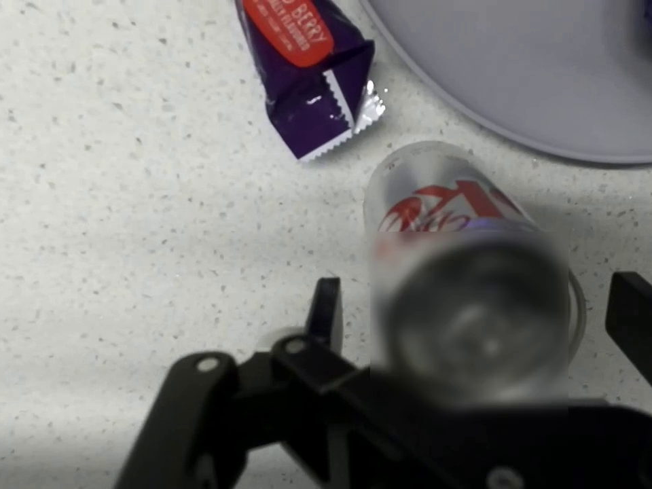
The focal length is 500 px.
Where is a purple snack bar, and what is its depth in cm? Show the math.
Position in the image: (313, 87)
Opposite edges: (261, 83), (374, 49)
Span in the image = sqrt((374 - 261)^2 + (83 - 49)^2) = 118 px
Real span: about 4.2 cm
Depth = focal length * real span / span in the image = 500 * 4.2 / 118 = 17.8 cm
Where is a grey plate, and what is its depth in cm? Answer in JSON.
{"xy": [553, 116], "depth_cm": 20.2}
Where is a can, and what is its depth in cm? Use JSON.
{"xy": [441, 197], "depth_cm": 15.1}
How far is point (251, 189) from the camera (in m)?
0.218
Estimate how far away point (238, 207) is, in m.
0.221
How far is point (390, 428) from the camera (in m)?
0.081
